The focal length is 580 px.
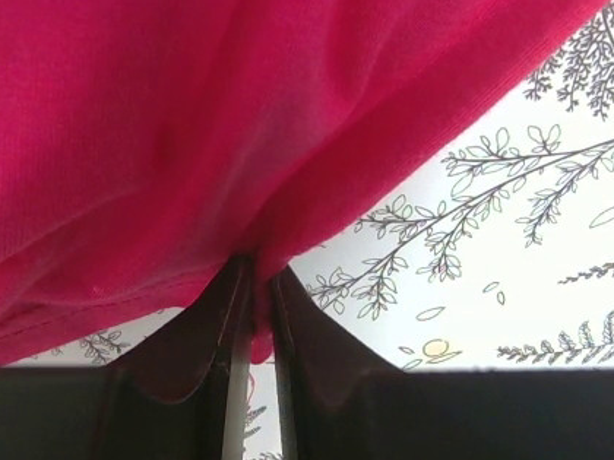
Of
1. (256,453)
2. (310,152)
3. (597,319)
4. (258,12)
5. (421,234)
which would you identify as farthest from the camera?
(256,453)

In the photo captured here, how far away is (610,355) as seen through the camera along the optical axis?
18.0cm

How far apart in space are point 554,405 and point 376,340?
0.14 metres

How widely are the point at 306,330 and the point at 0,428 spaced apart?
0.220 feet

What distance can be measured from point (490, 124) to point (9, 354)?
0.467ft

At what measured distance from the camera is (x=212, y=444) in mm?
78

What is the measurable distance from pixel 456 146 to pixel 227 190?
0.05 m

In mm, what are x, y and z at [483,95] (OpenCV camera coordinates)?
(37, -29, 124)

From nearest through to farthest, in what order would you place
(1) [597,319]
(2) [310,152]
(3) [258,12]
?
1. (3) [258,12]
2. (2) [310,152]
3. (1) [597,319]

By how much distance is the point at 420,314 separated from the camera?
0.542 ft

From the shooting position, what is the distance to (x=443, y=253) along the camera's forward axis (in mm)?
154

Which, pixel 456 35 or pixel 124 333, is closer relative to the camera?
pixel 456 35

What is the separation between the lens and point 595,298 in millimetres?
166

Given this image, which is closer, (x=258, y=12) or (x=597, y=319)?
(x=258, y=12)

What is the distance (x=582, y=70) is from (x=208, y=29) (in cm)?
8.1

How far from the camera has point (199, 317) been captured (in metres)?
0.10

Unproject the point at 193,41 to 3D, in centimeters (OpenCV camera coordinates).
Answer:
(-2.3, -3.8, 11.3)

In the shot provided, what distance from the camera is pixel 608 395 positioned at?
35 millimetres

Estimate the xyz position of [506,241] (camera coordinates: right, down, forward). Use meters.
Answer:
(0.051, 0.003, 0.153)

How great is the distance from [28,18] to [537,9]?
0.10 m

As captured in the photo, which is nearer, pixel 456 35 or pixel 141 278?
pixel 456 35

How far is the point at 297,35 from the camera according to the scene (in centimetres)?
11.0

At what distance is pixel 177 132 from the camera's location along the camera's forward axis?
0.403 ft
